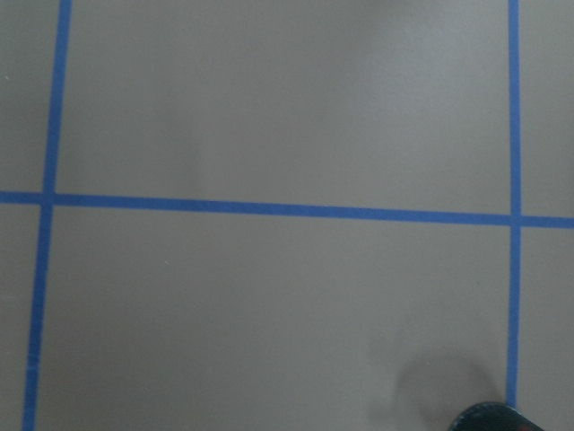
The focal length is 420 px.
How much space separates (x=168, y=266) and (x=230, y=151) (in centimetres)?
11.0

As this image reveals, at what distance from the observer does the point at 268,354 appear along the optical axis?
350 millimetres

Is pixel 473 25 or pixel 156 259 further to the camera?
pixel 473 25

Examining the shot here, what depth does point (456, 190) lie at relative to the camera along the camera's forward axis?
367 mm

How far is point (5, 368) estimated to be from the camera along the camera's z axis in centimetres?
33.5

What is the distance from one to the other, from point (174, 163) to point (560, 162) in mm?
342

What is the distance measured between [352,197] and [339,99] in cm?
8.6

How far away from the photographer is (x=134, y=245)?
0.346m

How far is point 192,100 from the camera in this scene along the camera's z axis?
354mm

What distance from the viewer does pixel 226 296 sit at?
349mm

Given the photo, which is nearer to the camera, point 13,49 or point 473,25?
point 13,49

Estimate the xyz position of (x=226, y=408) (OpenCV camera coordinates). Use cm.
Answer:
(-5.0, 15.8, 34.5)

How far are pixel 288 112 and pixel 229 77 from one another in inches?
2.31

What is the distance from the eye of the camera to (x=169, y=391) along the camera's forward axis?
0.343m

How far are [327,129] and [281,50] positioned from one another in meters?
0.080

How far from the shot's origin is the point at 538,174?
0.373 m

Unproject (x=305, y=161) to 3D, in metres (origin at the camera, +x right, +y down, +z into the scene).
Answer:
(0.016, -0.048, 0.358)

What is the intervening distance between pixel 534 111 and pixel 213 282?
1.060 feet

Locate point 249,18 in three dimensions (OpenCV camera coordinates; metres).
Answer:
(-0.032, -0.172, 0.360)

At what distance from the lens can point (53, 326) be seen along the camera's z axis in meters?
0.339

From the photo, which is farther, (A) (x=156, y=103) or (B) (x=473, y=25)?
(B) (x=473, y=25)
